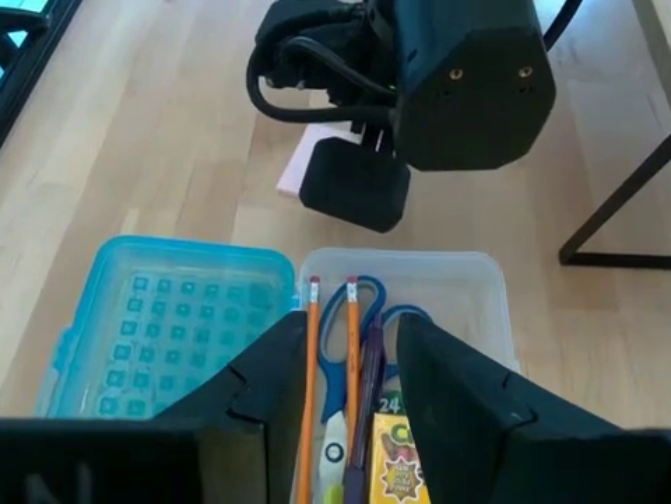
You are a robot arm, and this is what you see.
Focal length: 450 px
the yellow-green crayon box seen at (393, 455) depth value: 9.6 in.
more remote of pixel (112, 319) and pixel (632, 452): Pixel (112, 319).
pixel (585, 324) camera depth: 12.4 in.
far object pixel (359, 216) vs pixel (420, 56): Pixel (359, 216).
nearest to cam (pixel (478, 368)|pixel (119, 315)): Pixel (478, 368).
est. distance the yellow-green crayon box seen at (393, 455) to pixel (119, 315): 7.9 in.
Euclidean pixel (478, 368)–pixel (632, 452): 1.5 in.
